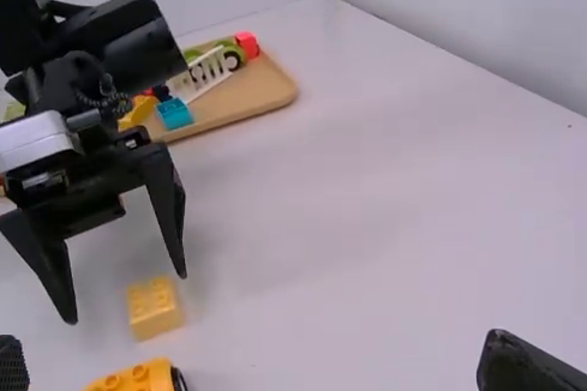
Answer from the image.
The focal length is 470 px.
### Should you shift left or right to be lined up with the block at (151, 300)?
left

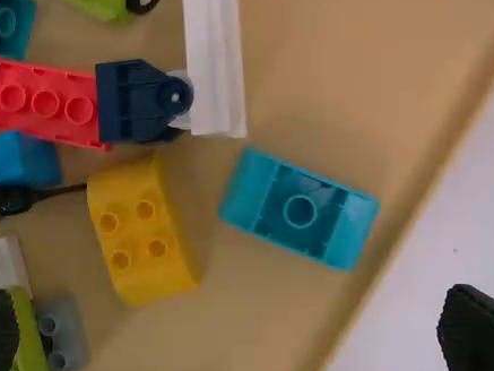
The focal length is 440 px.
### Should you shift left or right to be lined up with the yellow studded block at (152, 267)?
left

